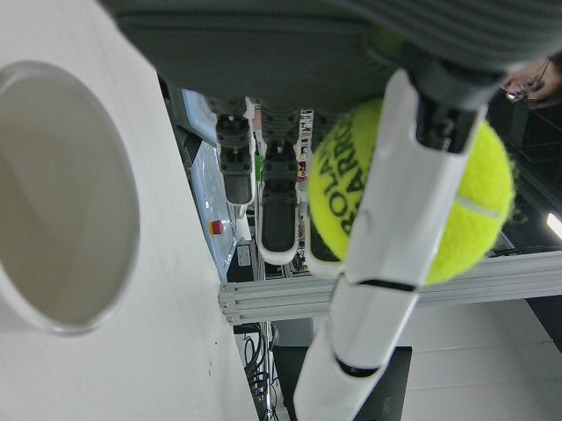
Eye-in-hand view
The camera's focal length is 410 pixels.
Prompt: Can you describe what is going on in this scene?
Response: A robotic hand with white and black jointed fingers is holding a round yellow-green object above a white surface. A white, round-rimmed container is close to the camera on one side. Behind them is an indoor workspace with a metal frame, cables and other equipment.

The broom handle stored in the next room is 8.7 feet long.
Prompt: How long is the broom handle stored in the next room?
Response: The broom handle is 8.7 feet long.

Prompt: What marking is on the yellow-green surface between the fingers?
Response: Dark printed lettering

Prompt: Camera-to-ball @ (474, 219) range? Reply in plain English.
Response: 3.6in from the camera.

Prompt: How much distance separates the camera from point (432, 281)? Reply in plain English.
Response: Roughly 3.9in.

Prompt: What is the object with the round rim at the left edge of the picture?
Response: A white cup or similar container

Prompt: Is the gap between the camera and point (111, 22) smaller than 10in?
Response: no

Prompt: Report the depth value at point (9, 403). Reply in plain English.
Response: I'd estimate 8.4in.

